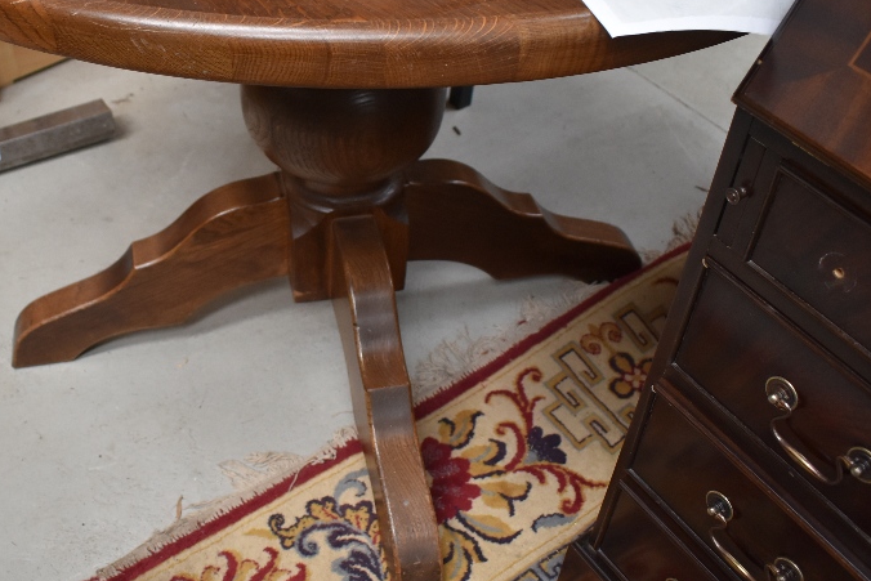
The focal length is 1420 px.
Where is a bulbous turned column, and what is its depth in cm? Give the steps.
Pixel: (343, 165)
Edges: (322, 296), (353, 90)
Size in pixels = √((353 - 322)² + (296 - 90)²) = 208 px
Real size ≈ 19.3 cm
Distance = focal length · real size / size in pixels = 1420 · 19.3 / 208 = 131.8 cm
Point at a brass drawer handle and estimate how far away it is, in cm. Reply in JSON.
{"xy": [809, 459], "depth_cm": 100.8}
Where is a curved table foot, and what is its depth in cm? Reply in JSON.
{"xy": [385, 406], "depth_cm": 134.1}
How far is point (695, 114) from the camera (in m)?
1.924
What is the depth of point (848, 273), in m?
0.943
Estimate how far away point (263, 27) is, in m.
0.947
